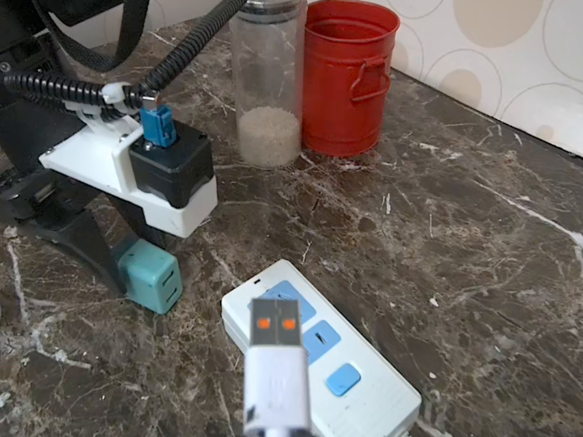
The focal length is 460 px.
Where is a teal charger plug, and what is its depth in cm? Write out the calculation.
Pixel: (151, 268)
Edges: (134, 301), (161, 249)
Size in pixels = √((161 − 134)² + (301 − 249)²) = 59 px
Physical size ≈ 3.9 cm
Distance from the camera = focal length × physical size ÷ size in pixels = 460 × 3.9 ÷ 59 = 30.4 cm
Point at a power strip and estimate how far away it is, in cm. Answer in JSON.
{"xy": [365, 402], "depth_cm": 25.6}
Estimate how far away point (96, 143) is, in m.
0.250
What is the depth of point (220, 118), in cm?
52.3
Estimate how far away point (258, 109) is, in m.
0.421
